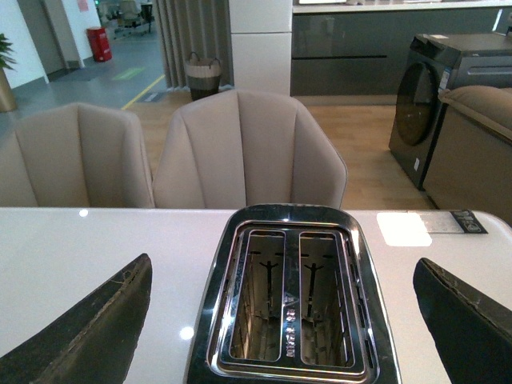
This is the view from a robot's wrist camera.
Operator: The toaster at (292, 320): left or right of the hand?
Robot: right
Operator: how far in front of the tool tip is the toaster at (292, 320), along the approach
In centimeters, please. Number only.
Robot: 9.3
